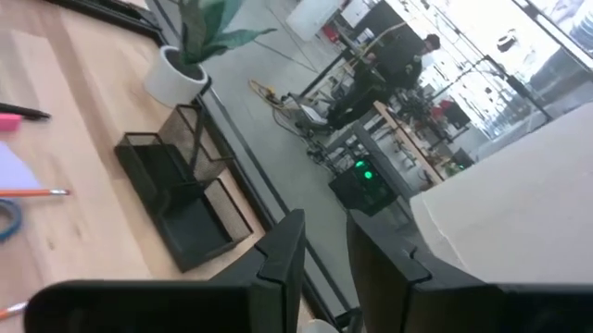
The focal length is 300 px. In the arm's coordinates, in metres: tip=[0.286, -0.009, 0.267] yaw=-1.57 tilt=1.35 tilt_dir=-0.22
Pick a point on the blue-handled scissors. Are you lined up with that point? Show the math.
Blue-handled scissors: at (9, 206)
Going straight down, the gripper lands: below the picture
Gap right in the picture ≈ -0.121 m
Gap up in the picture ≈ 0.129 m
Picture right, in the arm's axes = (cos(yaw), sin(yaw)) = (cos(-1.57), sin(-1.57)) = (0.001, -1.000)
Picture up, in the arm's axes = (-sin(yaw), cos(yaw)) = (1.000, 0.001)
Move = gap right · picture right + gap up · picture up = -0.121 · (0.001, -1.000) + 0.129 · (1.000, 0.001) = (0.129, 0.121) m
Goal = tip + move = (0.286, -0.009) + (0.129, 0.121) = (0.415, 0.112) m
Length of the move = √(0.129² + 0.121²) = 0.177 m
Lined up (within 0.02 m)? 0.177 ≥ 0.02, so no
